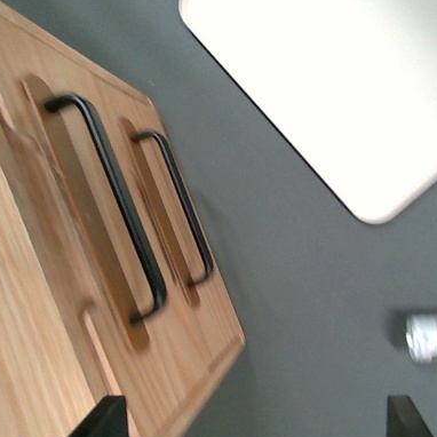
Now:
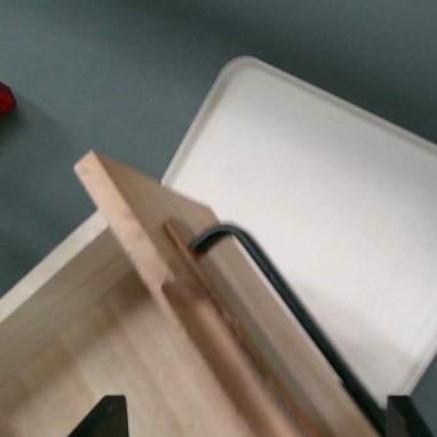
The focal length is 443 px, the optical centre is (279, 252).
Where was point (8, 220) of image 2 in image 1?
out of view
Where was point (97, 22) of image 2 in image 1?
out of view
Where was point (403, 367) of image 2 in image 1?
[391, 195]
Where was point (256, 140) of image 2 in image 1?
out of view
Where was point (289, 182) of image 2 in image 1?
[345, 1]
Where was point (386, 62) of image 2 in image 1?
out of view
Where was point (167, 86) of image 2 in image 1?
out of view
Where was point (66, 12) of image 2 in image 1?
out of view
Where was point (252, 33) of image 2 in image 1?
out of view
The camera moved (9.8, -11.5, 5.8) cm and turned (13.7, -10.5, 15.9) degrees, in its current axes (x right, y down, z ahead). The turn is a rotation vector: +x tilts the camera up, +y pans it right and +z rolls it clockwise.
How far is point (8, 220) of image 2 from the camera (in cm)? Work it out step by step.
Match in image 1: out of view, so can't triangulate
Depth by eye ≈ 62.9 cm
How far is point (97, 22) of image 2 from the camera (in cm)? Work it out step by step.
Match in image 1: out of view, so can't triangulate
Depth by eye ≈ 60.3 cm
